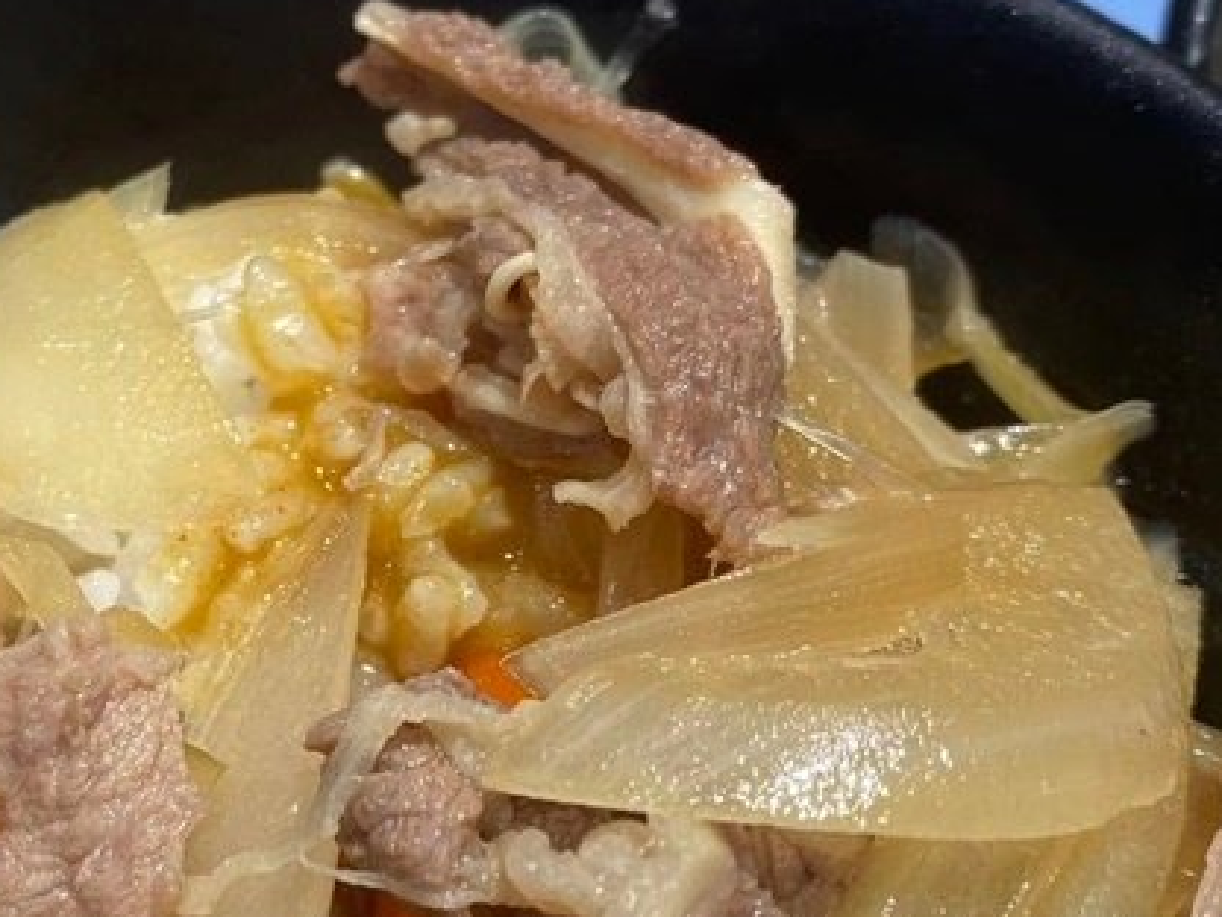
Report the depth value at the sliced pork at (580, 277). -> That's 18.8 cm.
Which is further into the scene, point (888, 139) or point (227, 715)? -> That would be point (888, 139).
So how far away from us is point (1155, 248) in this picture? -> Roughly 20.2 cm.
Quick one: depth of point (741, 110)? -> Approximately 21.8 cm.
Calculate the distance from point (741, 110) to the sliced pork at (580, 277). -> Close to 3.6 cm.
